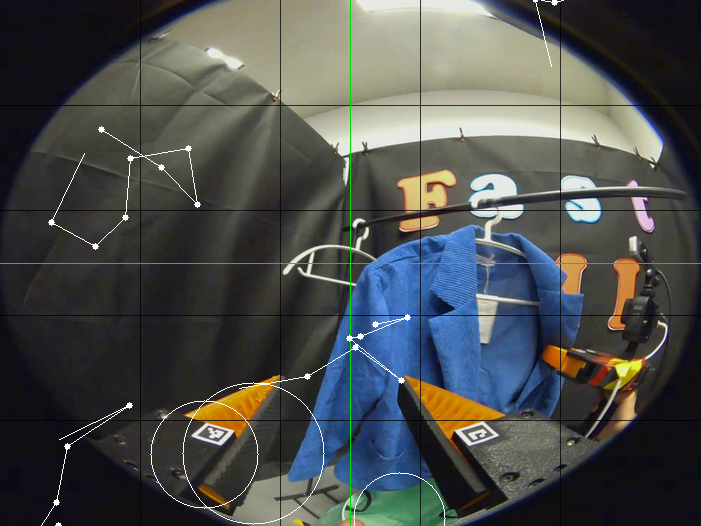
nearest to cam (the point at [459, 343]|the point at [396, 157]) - the point at [459, 343]
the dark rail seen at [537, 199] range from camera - 27.7 cm
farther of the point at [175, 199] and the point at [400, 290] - the point at [175, 199]
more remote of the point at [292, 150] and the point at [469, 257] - the point at [292, 150]
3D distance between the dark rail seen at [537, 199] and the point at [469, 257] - 17.3 cm
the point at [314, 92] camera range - 194.5 cm
